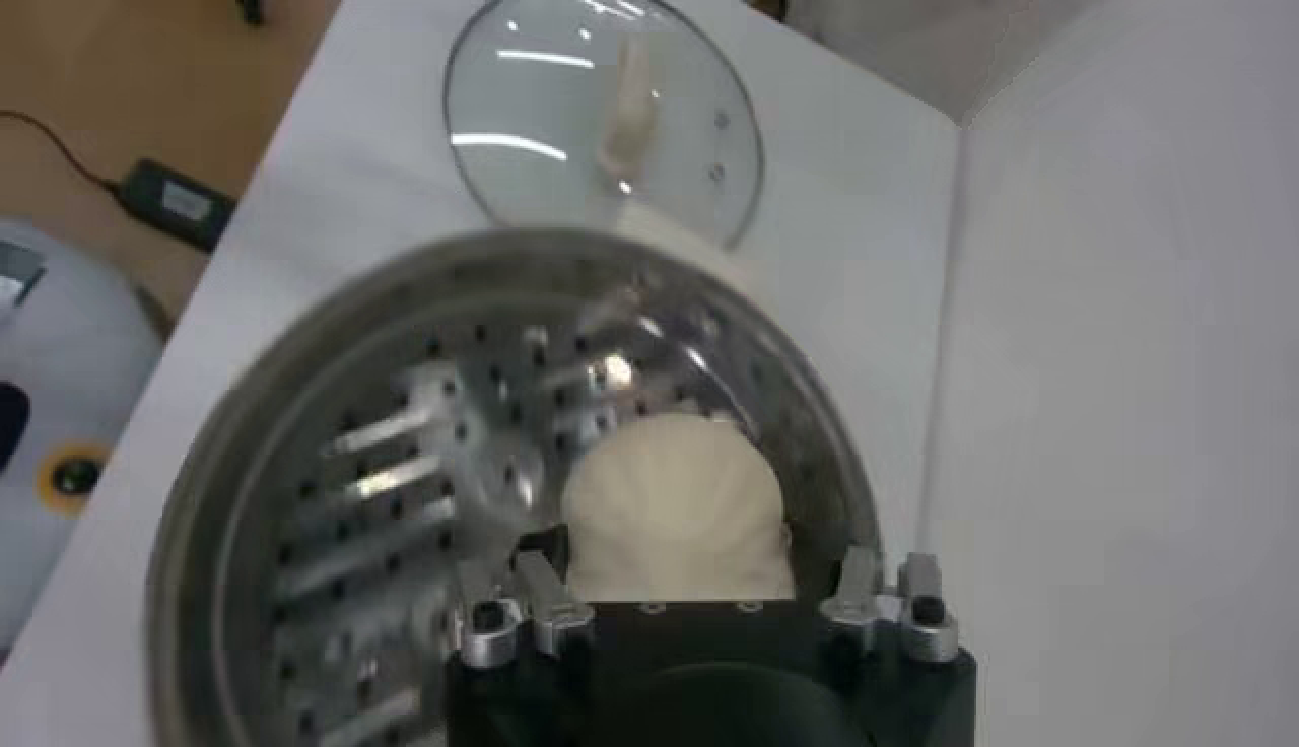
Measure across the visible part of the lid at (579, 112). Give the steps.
Actual size ≈ 28.5 cm
Opposite edges: (445, 100), (757, 129)
Size in pixels = √((757 - 445)² + (129 - 100)²) = 313 px
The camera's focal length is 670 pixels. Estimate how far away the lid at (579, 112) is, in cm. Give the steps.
Depth = focal length · actual size / size in pixels = 670 · 28.5 / 313 = 61.0 cm
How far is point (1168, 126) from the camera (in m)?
0.525
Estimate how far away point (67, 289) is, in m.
0.846
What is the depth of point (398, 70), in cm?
53.1
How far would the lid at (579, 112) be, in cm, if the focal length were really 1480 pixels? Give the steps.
Depth = focal length · actual size / size in pixels = 1480 · 28.5 / 313 = 134.8 cm
